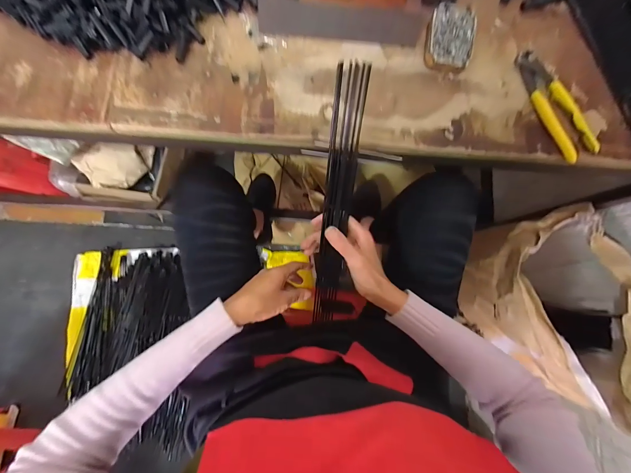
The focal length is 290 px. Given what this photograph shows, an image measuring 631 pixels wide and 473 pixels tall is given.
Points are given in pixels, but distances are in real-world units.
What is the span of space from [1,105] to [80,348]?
0.895m

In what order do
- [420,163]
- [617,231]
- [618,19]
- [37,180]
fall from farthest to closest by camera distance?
[420,163] > [37,180] > [617,231] > [618,19]

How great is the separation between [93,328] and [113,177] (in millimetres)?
530

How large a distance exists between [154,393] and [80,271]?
0.930 meters

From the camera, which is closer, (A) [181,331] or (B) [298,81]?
(A) [181,331]

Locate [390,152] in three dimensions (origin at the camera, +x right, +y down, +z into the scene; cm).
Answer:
(10.0, -11.3, 38.8)

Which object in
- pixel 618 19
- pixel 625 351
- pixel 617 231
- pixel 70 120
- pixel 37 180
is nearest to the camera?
pixel 70 120

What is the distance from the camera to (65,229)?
1.019 meters

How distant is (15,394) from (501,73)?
61.80 inches

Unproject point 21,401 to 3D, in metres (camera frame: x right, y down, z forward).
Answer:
(-0.979, 0.551, 0.960)

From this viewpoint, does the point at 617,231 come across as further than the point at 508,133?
Yes

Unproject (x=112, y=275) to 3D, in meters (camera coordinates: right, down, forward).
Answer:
(-0.710, 0.135, 1.011)

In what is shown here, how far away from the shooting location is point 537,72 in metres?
0.404

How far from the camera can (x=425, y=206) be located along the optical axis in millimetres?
439

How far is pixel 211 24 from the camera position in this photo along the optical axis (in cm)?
38.6

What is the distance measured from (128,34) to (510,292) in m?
0.708

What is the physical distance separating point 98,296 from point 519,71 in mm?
1272

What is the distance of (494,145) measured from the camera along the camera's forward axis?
391 mm

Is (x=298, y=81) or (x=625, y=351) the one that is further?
(x=625, y=351)

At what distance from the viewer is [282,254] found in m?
1.081

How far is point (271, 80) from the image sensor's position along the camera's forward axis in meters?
0.387

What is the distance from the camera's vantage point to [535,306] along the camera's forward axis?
19.70 inches

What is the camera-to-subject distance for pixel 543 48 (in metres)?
0.418
